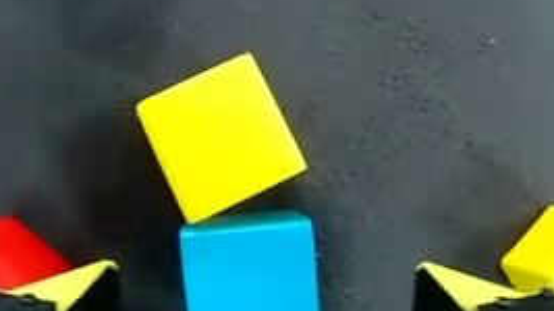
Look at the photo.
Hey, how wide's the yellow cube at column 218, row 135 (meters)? 0.030 meters wide.
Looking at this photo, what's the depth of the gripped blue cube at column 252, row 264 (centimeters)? I'd say 9.5 centimeters.
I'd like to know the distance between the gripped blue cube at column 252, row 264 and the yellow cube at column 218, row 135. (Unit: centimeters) That's roughly 3.1 centimeters.
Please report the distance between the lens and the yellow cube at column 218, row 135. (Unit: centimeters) Roughly 9.9 centimeters.
